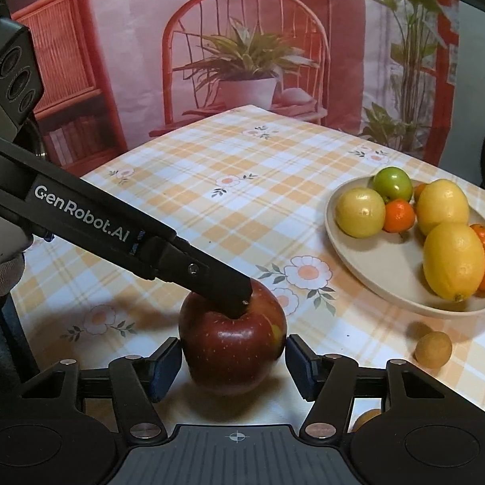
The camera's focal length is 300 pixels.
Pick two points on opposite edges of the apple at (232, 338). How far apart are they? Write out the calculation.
True size: about 5.0 cm
Edges: (183, 350), (287, 327)
Size in pixels = sqrt((287 - 183)^2 + (350 - 327)^2) = 107 px
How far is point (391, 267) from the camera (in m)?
0.229
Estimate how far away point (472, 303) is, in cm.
18.7
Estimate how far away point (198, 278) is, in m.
0.130
